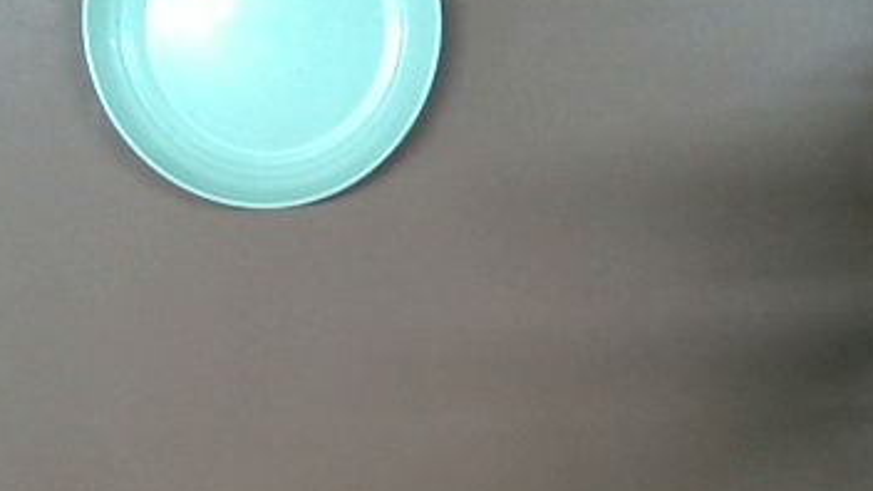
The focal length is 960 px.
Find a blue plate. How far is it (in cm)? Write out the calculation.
Location: (264, 3)
Edge pixels: (83, 21), (440, 21)
Size in pixels = 440 - 83 = 357 px
Actual size ≈ 19.9 cm
Depth = focal length * actual size / size in pixels = 960 * 19.9 / 357 = 53.5 cm
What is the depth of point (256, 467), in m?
0.631
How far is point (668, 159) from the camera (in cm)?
57.2
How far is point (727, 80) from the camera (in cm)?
56.0
